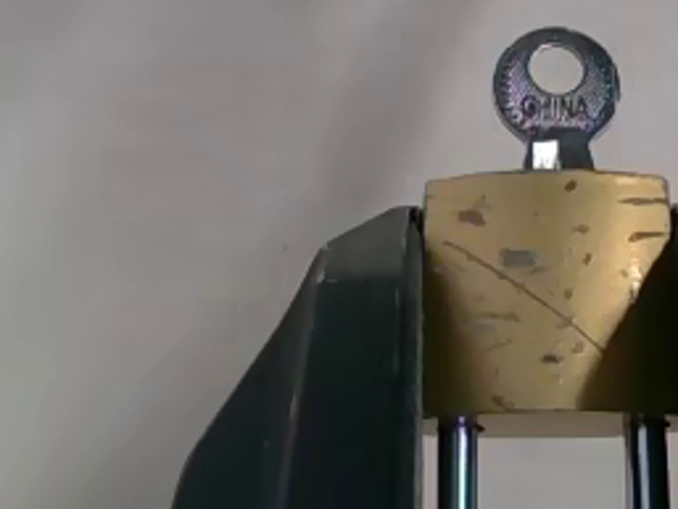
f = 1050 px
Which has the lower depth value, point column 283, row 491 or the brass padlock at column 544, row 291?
point column 283, row 491
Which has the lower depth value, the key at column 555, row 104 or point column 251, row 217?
key at column 555, row 104
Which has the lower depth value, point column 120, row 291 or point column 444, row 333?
point column 444, row 333
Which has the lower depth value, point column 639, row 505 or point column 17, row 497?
point column 639, row 505
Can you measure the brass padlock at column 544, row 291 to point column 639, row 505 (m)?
0.019
